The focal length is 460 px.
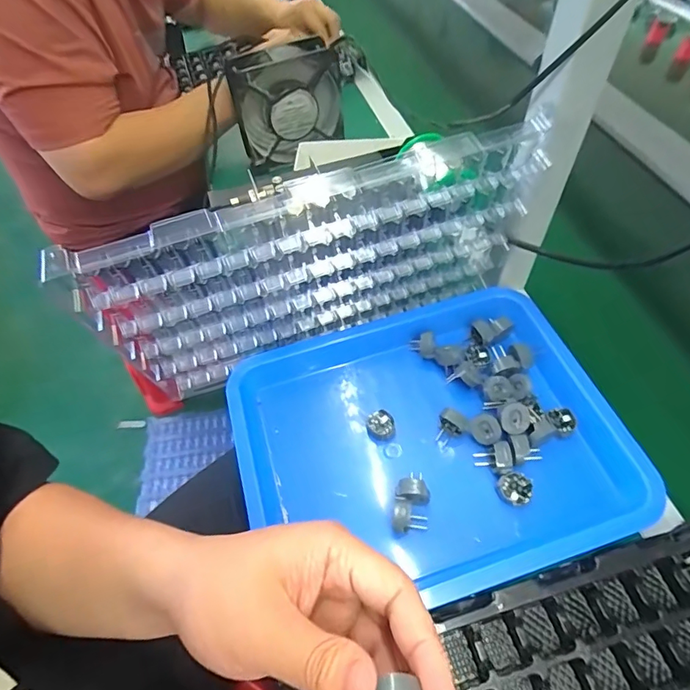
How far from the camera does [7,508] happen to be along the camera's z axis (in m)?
0.317

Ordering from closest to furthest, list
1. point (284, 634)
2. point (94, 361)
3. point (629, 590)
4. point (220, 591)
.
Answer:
point (284, 634)
point (220, 591)
point (629, 590)
point (94, 361)

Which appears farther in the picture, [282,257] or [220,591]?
[282,257]

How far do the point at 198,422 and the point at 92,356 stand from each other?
0.569 metres

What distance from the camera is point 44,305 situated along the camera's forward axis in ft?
5.334

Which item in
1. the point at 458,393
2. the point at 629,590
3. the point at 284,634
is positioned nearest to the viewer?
the point at 284,634

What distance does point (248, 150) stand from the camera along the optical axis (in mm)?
702

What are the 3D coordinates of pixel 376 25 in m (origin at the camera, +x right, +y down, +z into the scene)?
(0.086, -0.875, 1.255)

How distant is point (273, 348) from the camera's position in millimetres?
473

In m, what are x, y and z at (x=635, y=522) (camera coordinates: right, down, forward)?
(0.228, 0.139, 0.359)

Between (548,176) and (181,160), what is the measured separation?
0.520 meters

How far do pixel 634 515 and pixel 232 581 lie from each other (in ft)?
1.021

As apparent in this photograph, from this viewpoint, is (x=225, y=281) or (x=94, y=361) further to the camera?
(x=94, y=361)

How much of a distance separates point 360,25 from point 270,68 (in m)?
0.837

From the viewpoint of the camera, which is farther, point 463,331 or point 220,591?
point 463,331

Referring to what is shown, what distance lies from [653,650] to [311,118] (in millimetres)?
708

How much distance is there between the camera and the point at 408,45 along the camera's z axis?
4.435ft

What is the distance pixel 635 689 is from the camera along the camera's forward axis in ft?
1.025

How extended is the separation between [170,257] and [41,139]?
422 mm

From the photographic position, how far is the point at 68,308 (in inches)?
64.08

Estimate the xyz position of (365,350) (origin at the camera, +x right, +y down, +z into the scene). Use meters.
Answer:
(0.022, 0.006, 0.494)

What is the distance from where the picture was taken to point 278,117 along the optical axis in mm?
655

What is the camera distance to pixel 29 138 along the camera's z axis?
59.5cm
